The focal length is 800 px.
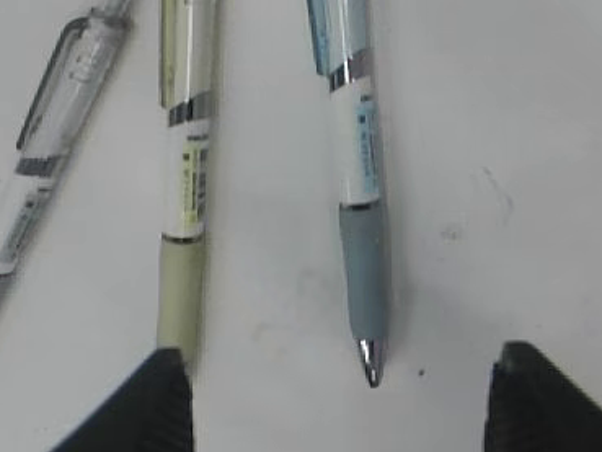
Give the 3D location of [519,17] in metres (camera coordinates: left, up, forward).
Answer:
(-0.058, 0.055, 0.208)

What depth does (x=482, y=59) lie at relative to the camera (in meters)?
0.21

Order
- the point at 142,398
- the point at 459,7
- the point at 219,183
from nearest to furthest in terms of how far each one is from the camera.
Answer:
the point at 142,398
the point at 459,7
the point at 219,183

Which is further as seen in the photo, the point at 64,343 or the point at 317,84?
the point at 64,343

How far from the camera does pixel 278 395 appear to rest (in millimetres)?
249

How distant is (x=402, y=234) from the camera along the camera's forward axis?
9.02 inches

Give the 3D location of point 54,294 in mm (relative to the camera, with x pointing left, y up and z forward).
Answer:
(76, -21, 254)

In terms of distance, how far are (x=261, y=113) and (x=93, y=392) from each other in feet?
0.35

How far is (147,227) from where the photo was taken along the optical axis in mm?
242

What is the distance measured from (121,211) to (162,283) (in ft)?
0.08

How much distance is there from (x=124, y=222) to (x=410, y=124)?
3.56 inches

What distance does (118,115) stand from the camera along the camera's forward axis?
0.23 m

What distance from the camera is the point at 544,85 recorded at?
21.1 cm

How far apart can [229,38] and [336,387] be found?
108 millimetres

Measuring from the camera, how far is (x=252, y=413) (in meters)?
0.25

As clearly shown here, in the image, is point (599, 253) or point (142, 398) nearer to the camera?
point (142, 398)

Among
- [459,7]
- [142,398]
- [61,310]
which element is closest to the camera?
[142,398]

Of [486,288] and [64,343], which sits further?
[64,343]

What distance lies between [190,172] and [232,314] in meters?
0.05

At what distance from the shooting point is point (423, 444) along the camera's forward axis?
0.25 metres

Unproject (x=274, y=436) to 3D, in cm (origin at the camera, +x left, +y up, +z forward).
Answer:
(0.8, -6.6, 25.3)

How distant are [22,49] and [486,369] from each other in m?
0.16

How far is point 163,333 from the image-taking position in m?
0.24
